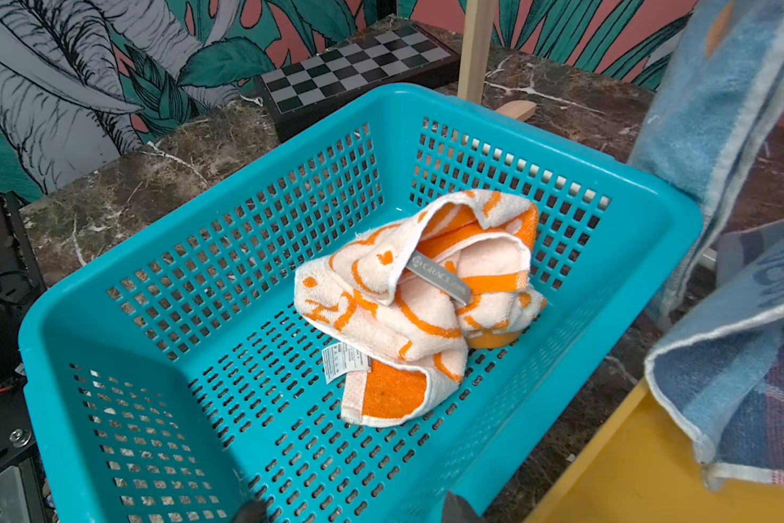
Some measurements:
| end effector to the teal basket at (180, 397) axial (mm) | 162 |
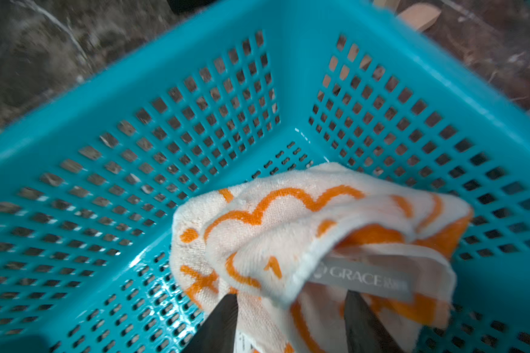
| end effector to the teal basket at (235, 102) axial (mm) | 99 |
